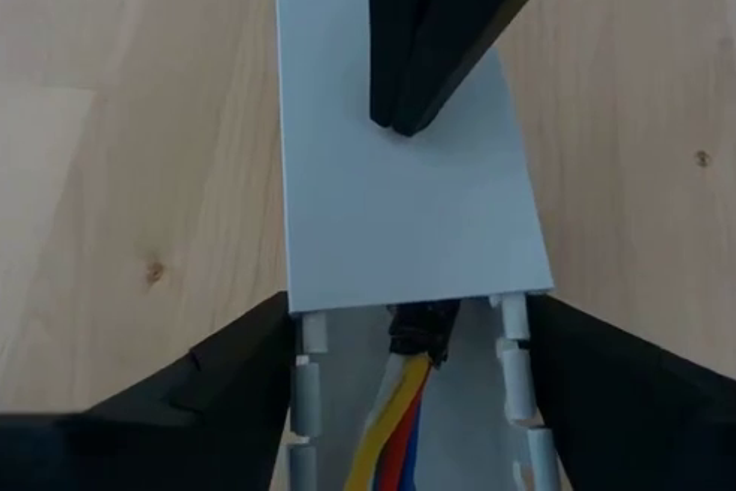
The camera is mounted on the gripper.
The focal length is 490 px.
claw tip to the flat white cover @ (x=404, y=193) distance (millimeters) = 30
